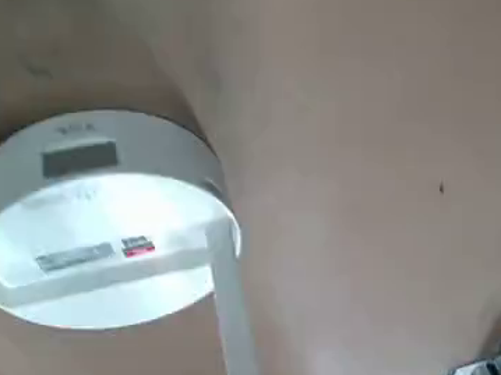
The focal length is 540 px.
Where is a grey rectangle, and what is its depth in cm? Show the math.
Location: (91, 156)
Opposite edges: (43, 166), (116, 153)
Apparent size = sqrt((116 - 43)^2 + (166 - 153)^2) = 74 px
Real size ≈ 2.7 cm
Depth = focal length * real size / apparent size = 540 * 2.7 / 74 = 19.7 cm
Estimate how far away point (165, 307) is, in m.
0.29
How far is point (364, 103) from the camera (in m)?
0.26
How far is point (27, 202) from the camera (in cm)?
19.9
